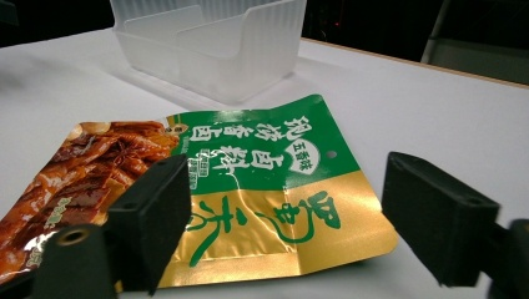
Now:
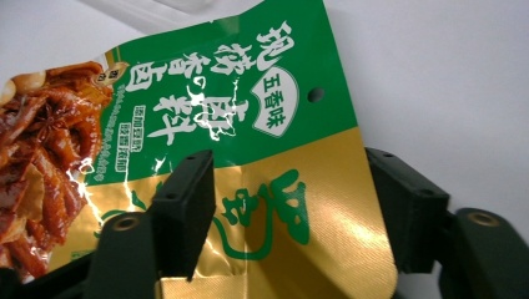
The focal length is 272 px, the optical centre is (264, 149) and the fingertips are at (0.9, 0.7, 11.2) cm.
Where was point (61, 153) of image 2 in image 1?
[138, 173]
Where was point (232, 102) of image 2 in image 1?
[272, 155]
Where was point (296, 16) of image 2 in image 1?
[311, 114]
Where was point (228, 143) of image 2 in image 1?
[273, 177]
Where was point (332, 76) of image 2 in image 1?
[340, 145]
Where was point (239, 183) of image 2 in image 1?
[284, 199]
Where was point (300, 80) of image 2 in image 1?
[319, 146]
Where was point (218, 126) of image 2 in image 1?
[265, 167]
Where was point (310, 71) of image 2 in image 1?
[325, 142]
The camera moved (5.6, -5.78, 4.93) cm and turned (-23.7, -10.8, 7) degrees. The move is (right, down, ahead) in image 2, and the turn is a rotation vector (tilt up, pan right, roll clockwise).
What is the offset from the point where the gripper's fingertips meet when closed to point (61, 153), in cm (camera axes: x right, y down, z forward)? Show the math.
Same point in image 1: (138, 173)
Lens distortion: small
Corrected for the turn = (138, 173) rotated by (23.7, 10.8, -7) degrees = (190, 72)
Disparity in x = 190 - 61 = 129 px
Pixels from centre = 190 - 264 = -74 px
Depth = (focal length * move right - pixels from centre * move ahead) / disparity = (272 * 5.6 - (-74) * 4.93) / 129 = (1523.2 - (-364.82)) / 129 = 1888.02 / 129 = 14.6 cm
Right of the camera = (x - centre x) * depth / focal length = (61 - 264) * 14.6 / 272 = -10.9 cm
Down from the camera = (y - centre y) * depth / focal length = (153 - 149) * 14.6 / 272 = 0.2 cm
Offset = (right, down, depth) - fingertips = (-10.9, 0.2, 14.6) - (0.9, 0.7, 11.2) = (-11.8, -0.5, 3.4) cm
If I closed now, would that point be between the fingertips? no
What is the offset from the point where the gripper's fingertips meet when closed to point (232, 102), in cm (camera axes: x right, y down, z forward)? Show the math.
Same point in image 1: (272, 155)
Lens distortion: small
Corrected for the turn = (272, 155) rotated by (23.7, 10.8, -7) degrees = (321, 31)
Disparity in x = 321 - 232 = 89 px
Pixels from centre = 321 - 264 = 57 px
Depth = (focal length * move right - pixels from centre * move ahead) / disparity = (272 * 5.6 - 57 * 4.93) / 89 = (1523.2 - 281.01) / 89 = 1242.19 / 89 = 14.0 cm
Right of the camera = (x - centre x) * depth / focal length = (232 - 264) * 14.0 / 272 = -1.6 cm
Down from the camera = (y - centre y) * depth / focal length = (102 - 149) * 14.0 / 272 = -2.4 cm
Offset = (right, down, depth) - fingertips = (-1.6, -2.4, 14.0) - (0.9, 0.7, 11.2) = (-2.5, -3.1, 2.8) cm
If I closed now, would that point be between the fingertips? no
